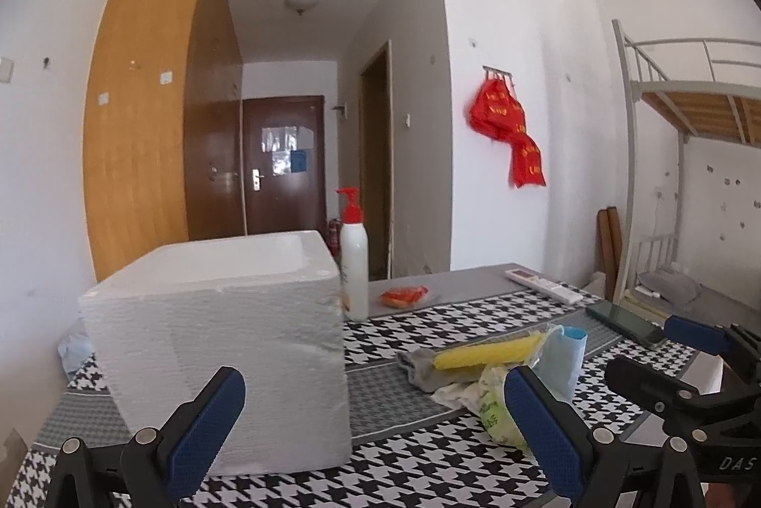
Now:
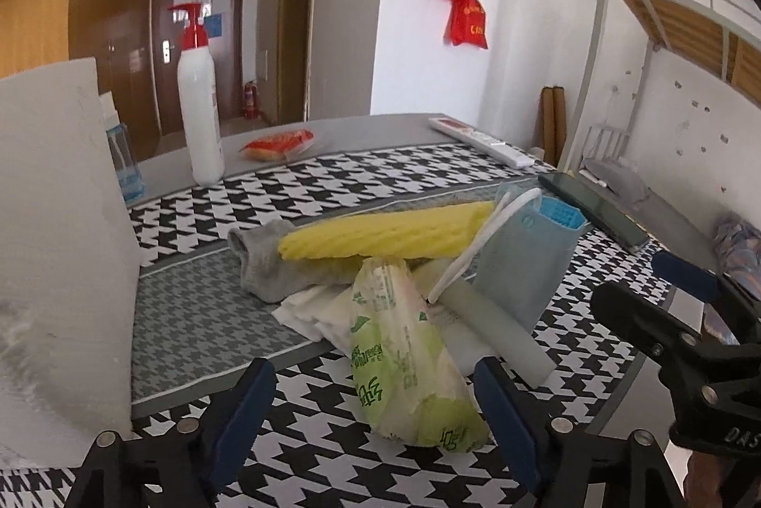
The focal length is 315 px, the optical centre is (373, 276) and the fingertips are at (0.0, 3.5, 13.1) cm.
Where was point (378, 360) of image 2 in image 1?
[495, 407]
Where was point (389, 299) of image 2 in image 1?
[499, 380]
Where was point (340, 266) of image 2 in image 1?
[468, 372]
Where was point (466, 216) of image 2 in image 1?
[533, 341]
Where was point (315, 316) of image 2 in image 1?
[457, 396]
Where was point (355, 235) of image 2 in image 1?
[474, 355]
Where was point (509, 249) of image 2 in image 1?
[553, 358]
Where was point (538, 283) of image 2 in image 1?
[569, 372]
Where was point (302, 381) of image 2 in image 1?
[451, 427]
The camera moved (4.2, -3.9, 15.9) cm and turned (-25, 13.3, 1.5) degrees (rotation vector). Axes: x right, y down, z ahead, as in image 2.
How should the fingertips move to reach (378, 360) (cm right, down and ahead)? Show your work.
Same point in image 1: (495, 407)
Lens distortion: too large to triangulate
Depth ≈ 12.2 cm
Right of the camera = (x - centre x) · depth / focal length = (378 - 373) · 12.2 / 315 = 0.2 cm
Down from the camera = (y - centre y) · depth / focal length = (360 - 276) · 12.2 / 315 = 3.3 cm
From the fingertips = (right, down, depth) - fingertips = (0.2, 3.3, 12.2) - (0.0, 3.5, 13.1) = (0.2, -0.2, -0.9) cm
Between the fingers? yes
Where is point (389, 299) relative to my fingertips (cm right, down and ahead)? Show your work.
Same point in image 1: (499, 380)
Lens distortion: too large to triangulate
Depth ≈ 13.0 cm
Right of the camera = (x - centre x) · depth / focal length = (389 - 373) · 13.0 / 315 = 0.7 cm
Down from the camera = (y - centre y) · depth / focal length = (299 - 276) · 13.0 / 315 = 0.9 cm
From the fingertips = (right, down, depth) - fingertips = (0.7, 0.9, 13.0) - (0.0, 3.5, 13.1) = (0.7, -2.6, -0.1) cm
Between the fingers? no
